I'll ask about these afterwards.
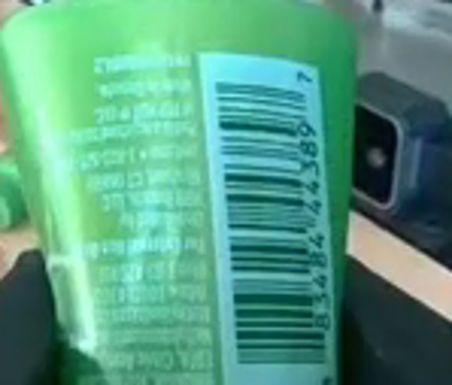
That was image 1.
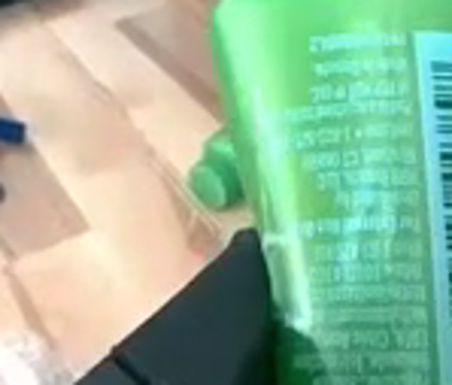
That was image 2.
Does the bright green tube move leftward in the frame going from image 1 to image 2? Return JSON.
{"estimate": "no"}
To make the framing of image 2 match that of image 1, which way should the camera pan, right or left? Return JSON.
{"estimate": "right"}
